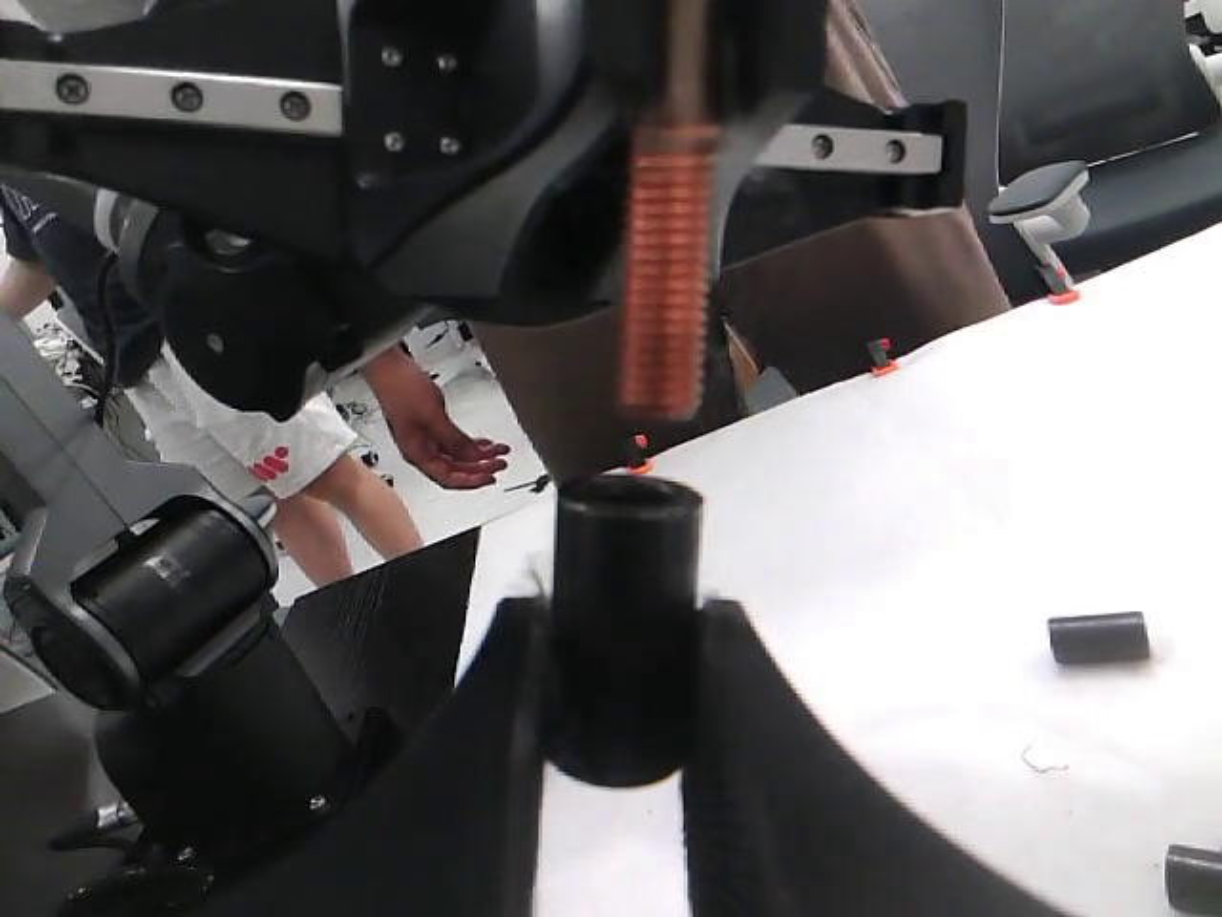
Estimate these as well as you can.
the sleeve how wide
Answer in mm. A rough figure will do. Return JSON.
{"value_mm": 17}
distance camera the sleeve
Answer in mm. A rough figure will do. Return JSON.
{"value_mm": 107}
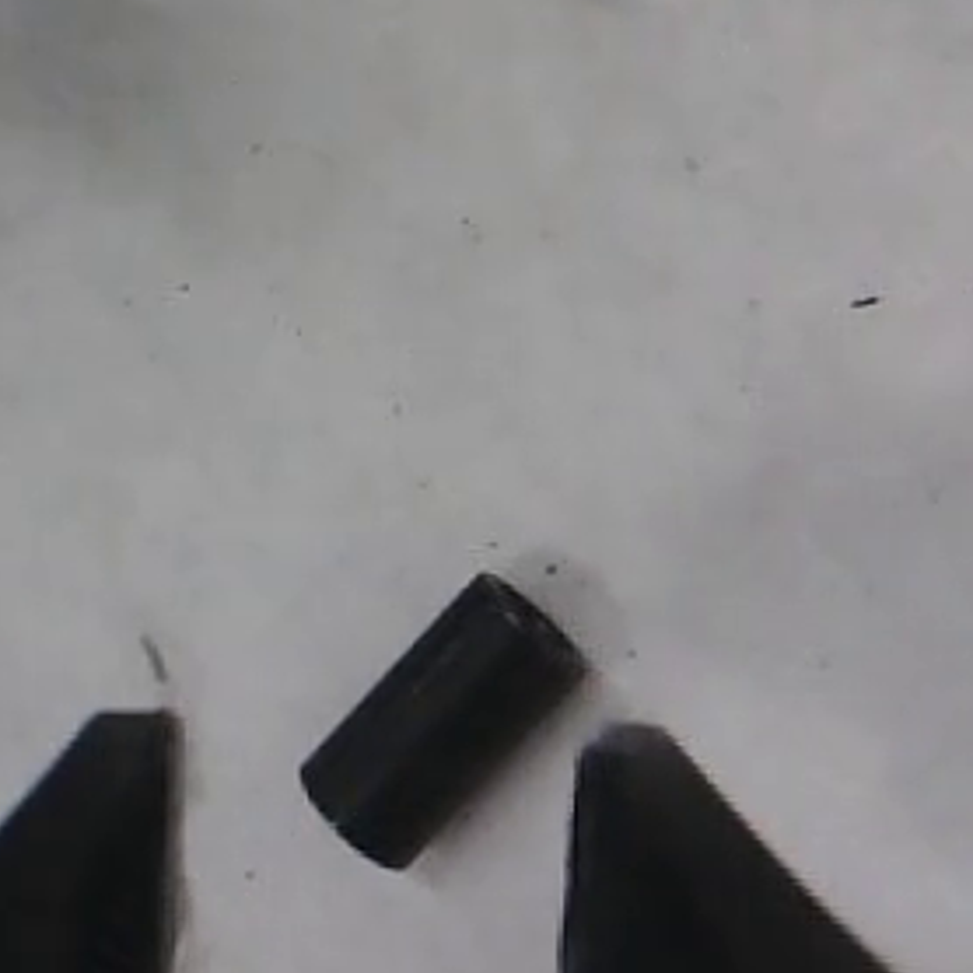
the short black sleeve how wide
Answer in mm. A rough figure will do. Return JSON.
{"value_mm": 17}
distance camera the short black sleeve
Answer in mm. A rough figure will do. Return JSON.
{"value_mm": 201}
